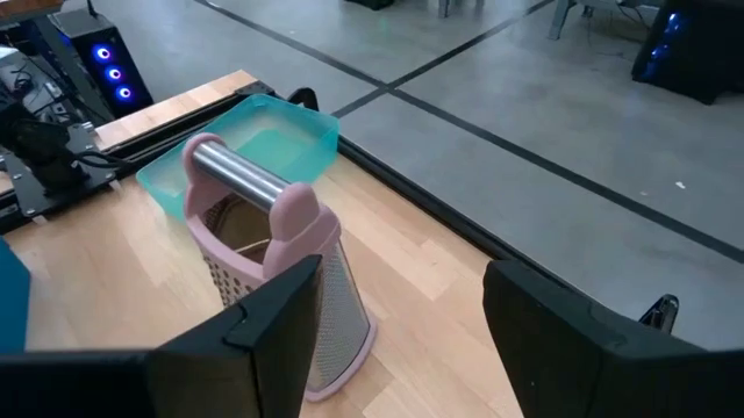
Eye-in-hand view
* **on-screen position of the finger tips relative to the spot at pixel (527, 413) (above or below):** above
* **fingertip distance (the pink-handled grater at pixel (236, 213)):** 10.2 in
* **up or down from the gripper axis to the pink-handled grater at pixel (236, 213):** down
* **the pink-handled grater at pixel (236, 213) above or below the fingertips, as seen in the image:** above
